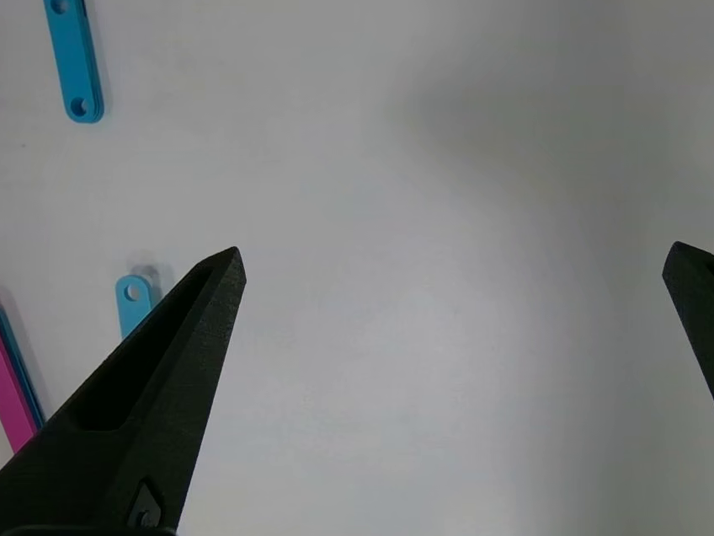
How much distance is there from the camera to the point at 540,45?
0.255m

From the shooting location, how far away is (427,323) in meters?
0.289

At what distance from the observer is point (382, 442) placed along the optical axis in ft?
0.998

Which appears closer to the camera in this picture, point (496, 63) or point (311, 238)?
point (496, 63)

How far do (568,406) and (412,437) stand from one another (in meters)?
0.086

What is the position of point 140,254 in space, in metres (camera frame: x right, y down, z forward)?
(-0.121, -0.008, 0.324)

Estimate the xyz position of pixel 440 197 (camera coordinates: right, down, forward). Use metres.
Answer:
(0.043, -0.036, 0.277)

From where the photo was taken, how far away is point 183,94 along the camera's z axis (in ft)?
0.992

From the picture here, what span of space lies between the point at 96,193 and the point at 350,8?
174mm

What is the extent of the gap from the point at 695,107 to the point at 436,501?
0.242 m

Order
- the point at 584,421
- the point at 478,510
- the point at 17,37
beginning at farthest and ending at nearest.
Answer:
the point at 17,37 → the point at 478,510 → the point at 584,421

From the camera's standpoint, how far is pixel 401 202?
28.3 cm

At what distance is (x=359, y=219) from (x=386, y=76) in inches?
2.85

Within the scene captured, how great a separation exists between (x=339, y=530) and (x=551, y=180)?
9.06 inches

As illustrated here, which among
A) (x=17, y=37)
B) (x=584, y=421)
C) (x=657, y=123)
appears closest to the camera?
(x=657, y=123)

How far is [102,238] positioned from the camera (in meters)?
0.329

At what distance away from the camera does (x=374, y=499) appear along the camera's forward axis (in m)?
0.310

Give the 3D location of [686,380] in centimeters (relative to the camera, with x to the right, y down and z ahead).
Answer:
(16.6, 5.7, 25.9)

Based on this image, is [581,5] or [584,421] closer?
[581,5]

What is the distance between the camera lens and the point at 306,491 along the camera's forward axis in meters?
0.321

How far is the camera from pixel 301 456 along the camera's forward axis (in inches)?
12.54

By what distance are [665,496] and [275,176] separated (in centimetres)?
26.6
